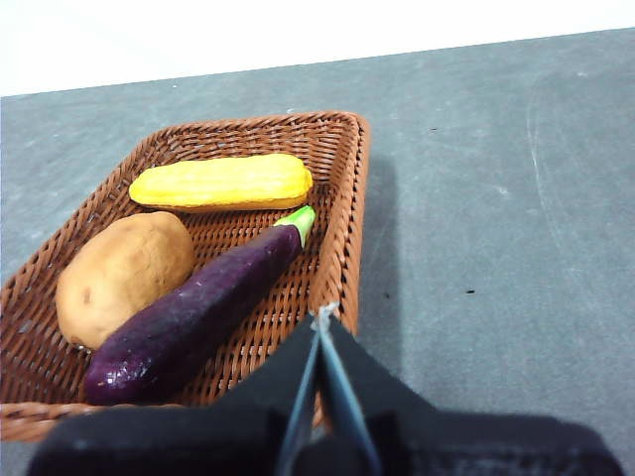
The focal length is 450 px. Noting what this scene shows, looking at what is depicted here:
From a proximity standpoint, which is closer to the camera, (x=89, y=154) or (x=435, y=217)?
(x=435, y=217)

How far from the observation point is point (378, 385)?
0.088m

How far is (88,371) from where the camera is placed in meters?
0.201

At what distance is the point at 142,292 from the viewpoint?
24.2 centimetres

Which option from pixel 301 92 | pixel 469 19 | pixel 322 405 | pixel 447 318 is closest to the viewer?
pixel 322 405

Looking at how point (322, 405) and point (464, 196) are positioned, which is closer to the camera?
point (322, 405)

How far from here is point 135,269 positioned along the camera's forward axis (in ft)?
0.794

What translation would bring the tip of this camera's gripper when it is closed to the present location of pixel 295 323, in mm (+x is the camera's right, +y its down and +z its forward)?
(-18, 26, 133)

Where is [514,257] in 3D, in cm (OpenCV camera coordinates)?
(12.7, 1.4, 30.1)

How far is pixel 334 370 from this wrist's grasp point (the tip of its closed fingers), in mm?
33

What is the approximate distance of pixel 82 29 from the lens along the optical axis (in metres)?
0.690

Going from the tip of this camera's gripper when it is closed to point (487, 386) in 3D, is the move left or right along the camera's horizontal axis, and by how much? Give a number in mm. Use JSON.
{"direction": "right", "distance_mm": 83}

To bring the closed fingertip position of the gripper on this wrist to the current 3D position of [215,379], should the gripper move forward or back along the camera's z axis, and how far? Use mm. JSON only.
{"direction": "forward", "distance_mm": 105}

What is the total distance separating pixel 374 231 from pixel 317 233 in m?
0.046

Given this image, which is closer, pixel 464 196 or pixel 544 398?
pixel 544 398

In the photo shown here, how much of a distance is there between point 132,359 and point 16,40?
741mm

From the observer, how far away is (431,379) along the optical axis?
23.7cm

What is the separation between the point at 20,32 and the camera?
69.7 cm

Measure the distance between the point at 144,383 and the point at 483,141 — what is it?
0.363 meters

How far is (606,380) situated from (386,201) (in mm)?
201

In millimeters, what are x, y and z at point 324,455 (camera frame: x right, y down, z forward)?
(0, 37, 76)

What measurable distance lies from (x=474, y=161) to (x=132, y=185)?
0.288 metres

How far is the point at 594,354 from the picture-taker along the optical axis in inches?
9.29

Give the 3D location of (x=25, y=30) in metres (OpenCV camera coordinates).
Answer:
(-0.468, -0.322, 0.694)

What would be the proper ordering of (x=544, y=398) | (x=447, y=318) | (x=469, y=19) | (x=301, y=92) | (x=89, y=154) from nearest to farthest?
1. (x=544, y=398)
2. (x=447, y=318)
3. (x=89, y=154)
4. (x=301, y=92)
5. (x=469, y=19)

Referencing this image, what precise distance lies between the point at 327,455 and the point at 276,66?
27.69 inches

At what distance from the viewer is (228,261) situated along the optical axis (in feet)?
0.854
